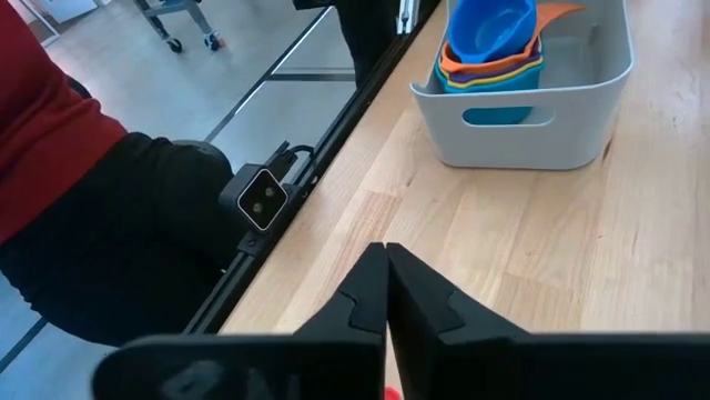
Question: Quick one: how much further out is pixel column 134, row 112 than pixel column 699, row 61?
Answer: Just about 83.1 inches.

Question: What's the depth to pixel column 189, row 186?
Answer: Its depth is about 23.8 inches.

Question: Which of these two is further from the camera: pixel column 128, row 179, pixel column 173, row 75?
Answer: Pixel column 173, row 75, by depth.

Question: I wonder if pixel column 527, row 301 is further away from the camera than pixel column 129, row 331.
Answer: no

